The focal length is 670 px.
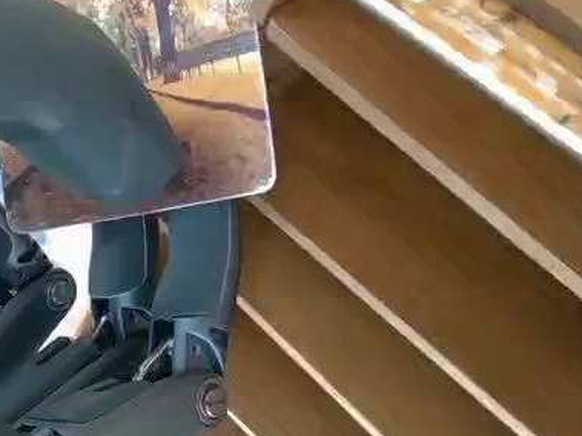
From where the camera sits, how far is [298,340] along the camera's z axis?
142 mm

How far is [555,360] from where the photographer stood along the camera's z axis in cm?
12.3

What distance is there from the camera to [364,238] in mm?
132

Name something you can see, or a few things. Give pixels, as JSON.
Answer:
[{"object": "card", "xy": [137, 26]}]

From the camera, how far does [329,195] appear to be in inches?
5.37

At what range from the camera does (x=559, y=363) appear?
12.3 centimetres
